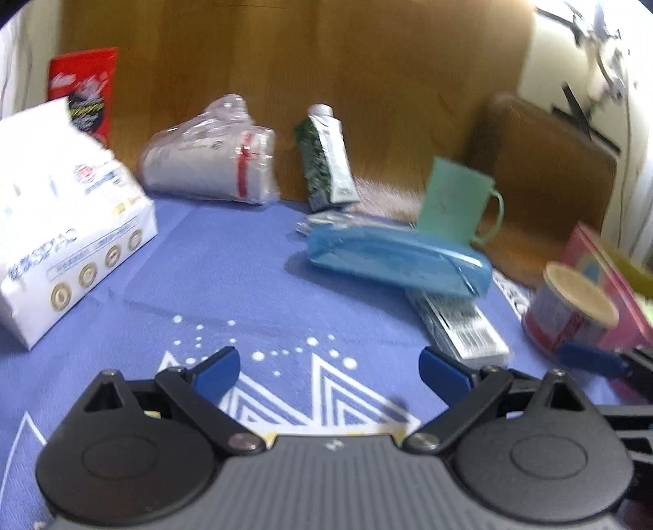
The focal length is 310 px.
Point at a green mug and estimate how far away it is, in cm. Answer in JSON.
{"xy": [457, 204], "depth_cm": 33.4}
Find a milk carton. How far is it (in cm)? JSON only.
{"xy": [327, 159], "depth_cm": 33.2}
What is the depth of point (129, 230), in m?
0.185
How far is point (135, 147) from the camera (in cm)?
36.7
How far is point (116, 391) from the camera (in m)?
0.072
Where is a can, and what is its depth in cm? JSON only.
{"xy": [571, 318], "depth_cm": 18.3}
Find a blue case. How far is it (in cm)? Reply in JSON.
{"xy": [396, 257], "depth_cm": 21.7}
